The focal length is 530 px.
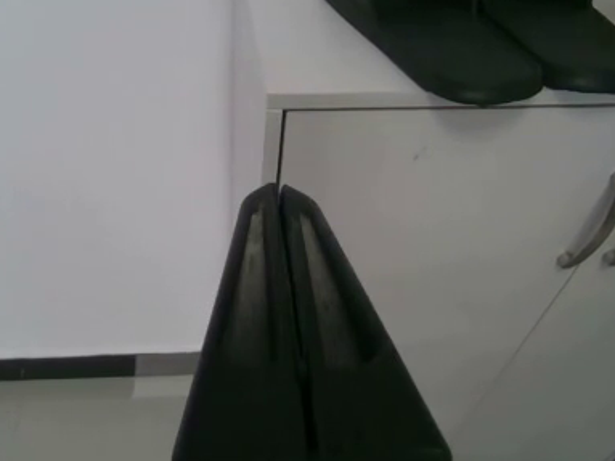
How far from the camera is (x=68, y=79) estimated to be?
0.41 meters

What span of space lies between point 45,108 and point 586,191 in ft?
1.32

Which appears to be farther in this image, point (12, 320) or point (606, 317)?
point (12, 320)

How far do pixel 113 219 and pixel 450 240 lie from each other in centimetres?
35.9

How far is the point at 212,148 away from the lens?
484mm

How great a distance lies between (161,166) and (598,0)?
354mm

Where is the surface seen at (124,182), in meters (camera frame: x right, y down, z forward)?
(-0.180, -0.047, 0.494)

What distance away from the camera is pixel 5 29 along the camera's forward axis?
377mm

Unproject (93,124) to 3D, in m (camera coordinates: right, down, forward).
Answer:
(-0.191, -0.095, 0.446)

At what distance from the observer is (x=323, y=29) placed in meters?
0.26

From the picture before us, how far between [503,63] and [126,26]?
0.29 m

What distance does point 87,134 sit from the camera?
45.2 cm

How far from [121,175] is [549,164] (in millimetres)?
368

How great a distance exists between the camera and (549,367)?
0.43 m

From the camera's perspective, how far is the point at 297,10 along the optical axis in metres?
0.27

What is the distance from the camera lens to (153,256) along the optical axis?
570mm

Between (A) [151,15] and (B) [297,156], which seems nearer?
(B) [297,156]

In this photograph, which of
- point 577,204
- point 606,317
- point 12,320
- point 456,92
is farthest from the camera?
point 12,320

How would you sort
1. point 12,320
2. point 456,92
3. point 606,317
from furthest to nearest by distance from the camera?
1. point 12,320
2. point 606,317
3. point 456,92

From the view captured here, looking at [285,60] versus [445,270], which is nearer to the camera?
[285,60]

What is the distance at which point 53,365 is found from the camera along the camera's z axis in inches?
26.80

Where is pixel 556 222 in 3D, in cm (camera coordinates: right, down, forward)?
(13.4, -0.5, 30.6)

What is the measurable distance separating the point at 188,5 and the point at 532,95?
272 mm
